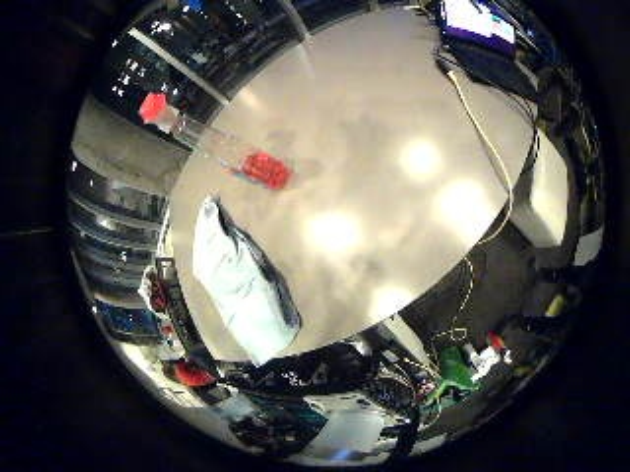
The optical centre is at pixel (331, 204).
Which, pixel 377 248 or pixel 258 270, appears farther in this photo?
pixel 258 270

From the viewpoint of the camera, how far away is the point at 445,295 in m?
0.63

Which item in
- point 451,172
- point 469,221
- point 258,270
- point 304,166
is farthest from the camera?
point 304,166

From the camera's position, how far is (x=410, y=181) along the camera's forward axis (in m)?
0.22

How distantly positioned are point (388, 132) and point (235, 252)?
0.41 meters

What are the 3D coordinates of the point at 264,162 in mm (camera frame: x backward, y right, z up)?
(-232, -119, 56)

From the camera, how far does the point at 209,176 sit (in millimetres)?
442

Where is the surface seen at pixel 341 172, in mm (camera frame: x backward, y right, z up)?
(-264, 11, 42)

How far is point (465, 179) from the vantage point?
0.613ft

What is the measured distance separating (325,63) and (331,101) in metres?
0.22

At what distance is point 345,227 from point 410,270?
0.12 meters

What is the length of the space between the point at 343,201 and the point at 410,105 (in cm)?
23.7

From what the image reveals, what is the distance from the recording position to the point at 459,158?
19.7cm

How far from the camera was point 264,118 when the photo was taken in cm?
39.5

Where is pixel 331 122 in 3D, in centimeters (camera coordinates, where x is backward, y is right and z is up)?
(-30.3, -0.9, 15.7)

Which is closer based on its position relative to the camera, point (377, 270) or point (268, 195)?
point (377, 270)

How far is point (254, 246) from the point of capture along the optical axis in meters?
0.28

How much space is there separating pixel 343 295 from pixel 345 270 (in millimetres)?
43

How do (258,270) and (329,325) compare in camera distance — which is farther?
(258,270)

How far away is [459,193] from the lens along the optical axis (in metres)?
0.19

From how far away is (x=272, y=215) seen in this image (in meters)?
0.29

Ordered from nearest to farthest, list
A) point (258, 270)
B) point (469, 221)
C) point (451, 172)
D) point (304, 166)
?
1. point (469, 221)
2. point (451, 172)
3. point (258, 270)
4. point (304, 166)

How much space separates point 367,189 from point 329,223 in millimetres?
84
